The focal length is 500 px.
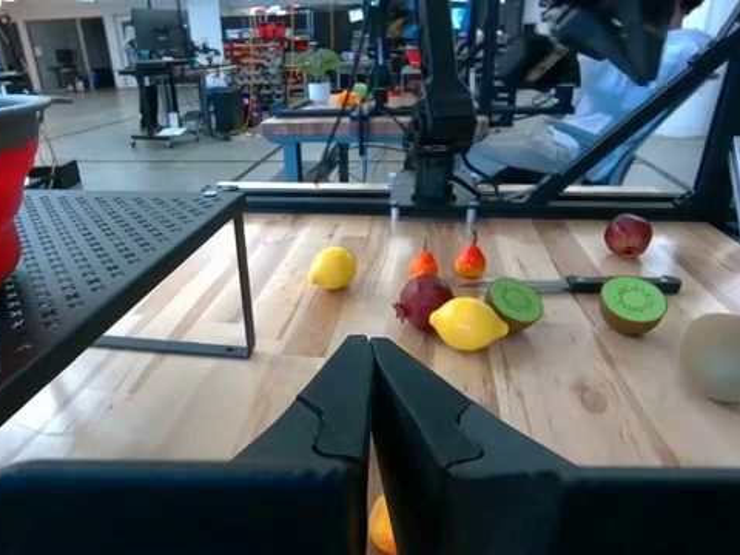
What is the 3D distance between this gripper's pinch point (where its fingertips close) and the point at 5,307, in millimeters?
194

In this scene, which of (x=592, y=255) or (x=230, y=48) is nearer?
(x=592, y=255)

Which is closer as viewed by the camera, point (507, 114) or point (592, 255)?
point (592, 255)

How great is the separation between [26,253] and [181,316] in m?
0.214

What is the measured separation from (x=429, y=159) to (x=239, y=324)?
0.392 metres

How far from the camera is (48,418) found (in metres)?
0.340

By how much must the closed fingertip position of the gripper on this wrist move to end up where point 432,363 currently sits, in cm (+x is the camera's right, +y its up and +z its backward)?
(4.9, -4.9, -29.7)

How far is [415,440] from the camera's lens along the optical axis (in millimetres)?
71

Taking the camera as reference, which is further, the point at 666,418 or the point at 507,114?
the point at 507,114

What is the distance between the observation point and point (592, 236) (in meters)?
0.661

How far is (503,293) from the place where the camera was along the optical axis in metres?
0.442

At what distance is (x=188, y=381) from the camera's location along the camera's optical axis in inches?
14.99

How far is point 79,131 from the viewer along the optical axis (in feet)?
15.177

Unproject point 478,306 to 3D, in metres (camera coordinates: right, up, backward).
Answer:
(0.088, -0.023, -0.417)

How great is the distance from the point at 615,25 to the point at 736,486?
1.353ft

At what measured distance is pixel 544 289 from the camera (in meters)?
0.526

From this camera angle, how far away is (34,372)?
0.172m

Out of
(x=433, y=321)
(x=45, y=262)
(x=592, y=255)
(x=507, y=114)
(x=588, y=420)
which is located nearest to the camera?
(x=45, y=262)

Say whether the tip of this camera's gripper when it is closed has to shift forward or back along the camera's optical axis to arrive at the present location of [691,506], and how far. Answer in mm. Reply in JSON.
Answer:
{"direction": "back", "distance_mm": 73}

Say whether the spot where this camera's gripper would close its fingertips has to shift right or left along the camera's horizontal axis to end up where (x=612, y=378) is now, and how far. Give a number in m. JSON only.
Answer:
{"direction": "right", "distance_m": 0.182}

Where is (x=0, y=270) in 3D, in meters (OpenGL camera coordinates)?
(-0.175, 0.003, -0.220)

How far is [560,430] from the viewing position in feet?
1.106

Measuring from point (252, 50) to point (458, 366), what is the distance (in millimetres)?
4595

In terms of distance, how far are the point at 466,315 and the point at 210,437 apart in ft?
0.710

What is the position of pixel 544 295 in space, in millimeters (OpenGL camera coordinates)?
(175, -18, -519)

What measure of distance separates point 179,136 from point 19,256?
15.617 ft

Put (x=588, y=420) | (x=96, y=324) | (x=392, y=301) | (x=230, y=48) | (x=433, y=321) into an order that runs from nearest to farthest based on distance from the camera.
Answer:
1. (x=96, y=324)
2. (x=588, y=420)
3. (x=433, y=321)
4. (x=392, y=301)
5. (x=230, y=48)
